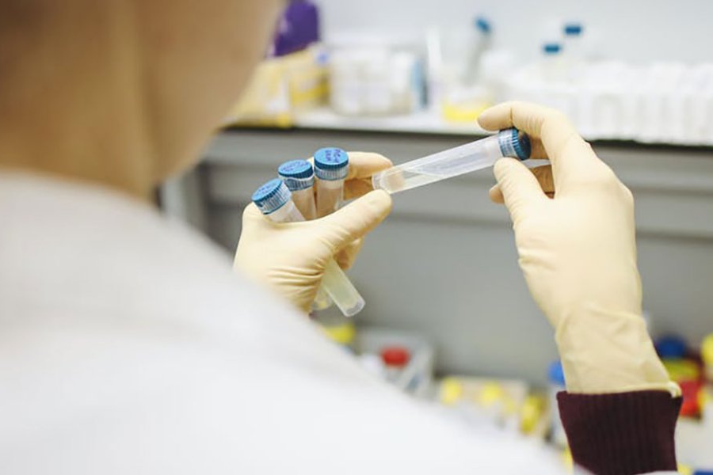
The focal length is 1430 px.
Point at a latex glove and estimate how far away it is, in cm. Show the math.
Position in the image: (577, 253)
Endpoints: (520, 102), (626, 391)
Size in the image = sqrt((626 - 520)**2 + (391 - 102)**2) = 308 px
Physical size ~ 19.0 cm
Distance = focal length * physical size / size in the image = 1430 * 19.0 / 308 = 88.2 cm
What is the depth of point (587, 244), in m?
0.880
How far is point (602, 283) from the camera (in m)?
0.868
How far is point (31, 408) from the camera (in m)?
0.559
